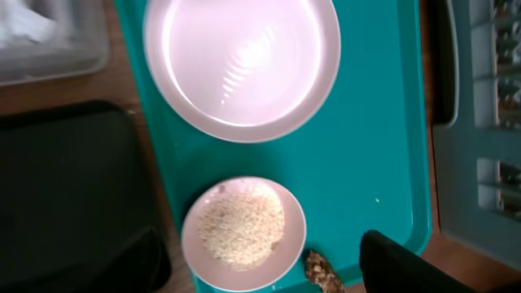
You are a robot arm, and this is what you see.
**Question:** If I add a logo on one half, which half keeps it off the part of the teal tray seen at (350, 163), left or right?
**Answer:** Left

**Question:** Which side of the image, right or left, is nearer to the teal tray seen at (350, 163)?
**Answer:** Right

